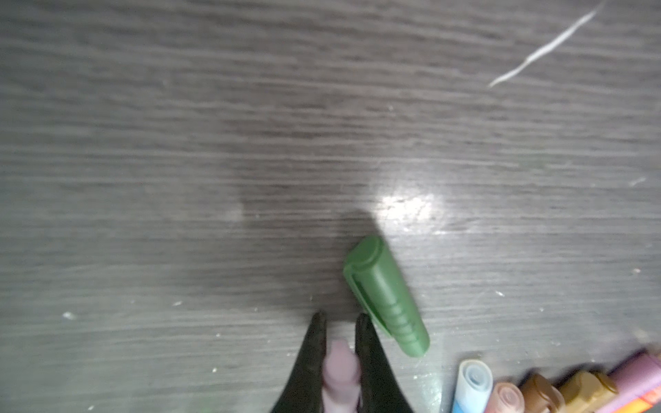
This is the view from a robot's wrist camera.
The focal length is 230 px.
The image puts the pink cap near column 341, row 368 at a depth of 0.072 metres.
Depth comparison of the spot at column 560, row 298 and the spot at column 84, row 231: the farther is the spot at column 560, row 298.
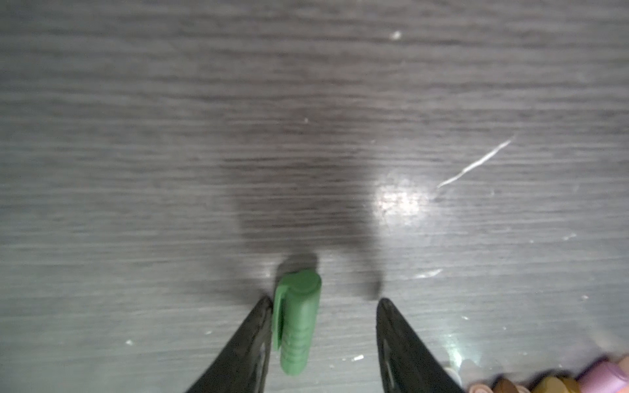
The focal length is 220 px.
The image puts the green cap near column 297, row 323 at a depth of 0.085 metres.
Depth comparison of the spot at column 179, row 185 and the spot at column 523, row 347: the farther is the spot at column 523, row 347.
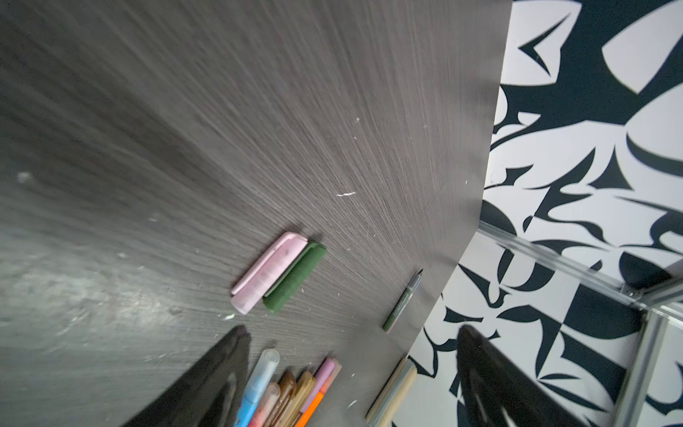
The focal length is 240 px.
The image puts the uncapped dark green pen near column 401, row 302 at a depth of 0.430 metres.
Depth comparison of the spot at column 586, row 258 and the spot at column 215, row 62: the farther is the spot at column 586, row 258.
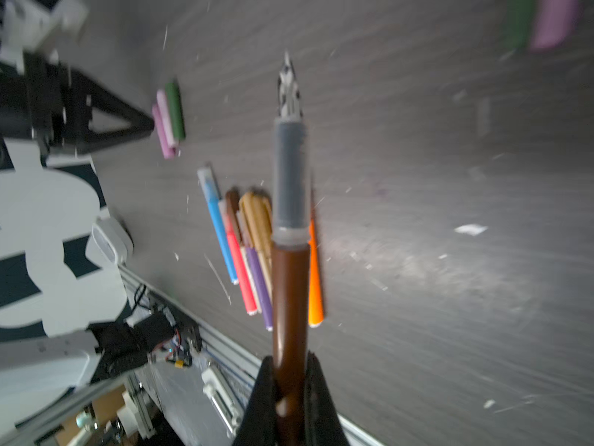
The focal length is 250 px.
The image puts the spot at column 271, row 396 at a depth of 0.072 metres.
Depth comparison of the brown pen near column 290, row 294 and the spot at column 497, row 419: the farther is the spot at column 497, row 419.
